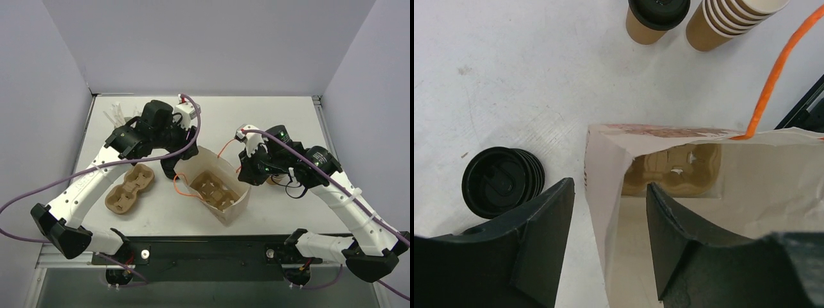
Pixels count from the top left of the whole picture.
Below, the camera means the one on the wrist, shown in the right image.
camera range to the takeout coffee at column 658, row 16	334 mm
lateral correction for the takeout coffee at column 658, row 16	right
